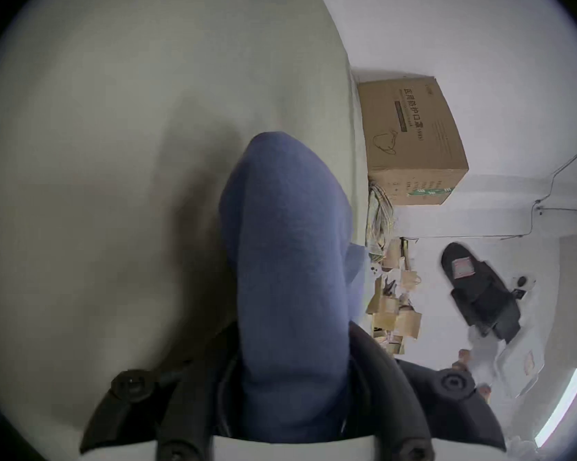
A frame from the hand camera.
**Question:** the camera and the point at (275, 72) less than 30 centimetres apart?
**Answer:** yes

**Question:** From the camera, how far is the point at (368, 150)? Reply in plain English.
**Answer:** Looks like 80.5 centimetres.

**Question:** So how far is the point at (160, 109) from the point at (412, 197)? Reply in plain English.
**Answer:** Roughly 121.2 centimetres in a straight line.

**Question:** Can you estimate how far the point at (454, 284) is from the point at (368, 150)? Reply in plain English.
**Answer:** About 82.4 centimetres.

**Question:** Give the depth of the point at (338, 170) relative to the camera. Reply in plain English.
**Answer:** 28.1 centimetres or so.

